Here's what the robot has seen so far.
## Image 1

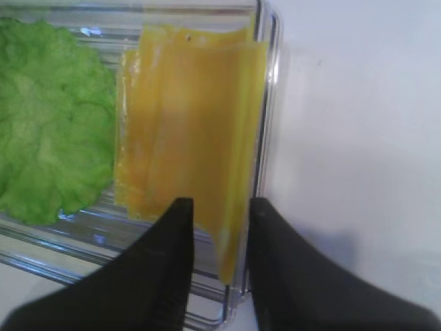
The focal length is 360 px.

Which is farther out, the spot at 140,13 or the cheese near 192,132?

The spot at 140,13.

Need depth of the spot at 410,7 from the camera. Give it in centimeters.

17.1 cm.

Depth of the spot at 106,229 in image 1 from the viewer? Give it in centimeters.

22.3 cm.

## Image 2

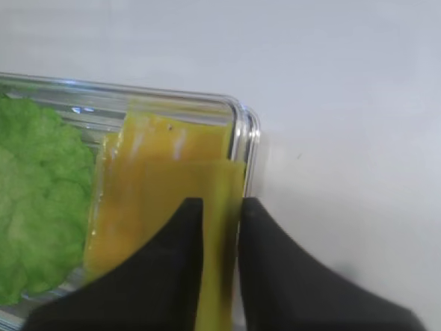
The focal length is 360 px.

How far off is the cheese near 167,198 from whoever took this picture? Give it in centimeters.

16.6 cm.

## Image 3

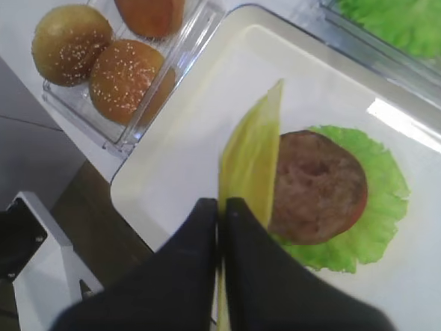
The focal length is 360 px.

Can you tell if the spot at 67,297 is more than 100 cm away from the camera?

No.

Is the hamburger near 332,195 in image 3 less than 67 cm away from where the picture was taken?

Yes.

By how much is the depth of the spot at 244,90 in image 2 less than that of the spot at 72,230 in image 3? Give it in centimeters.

131.6 cm.

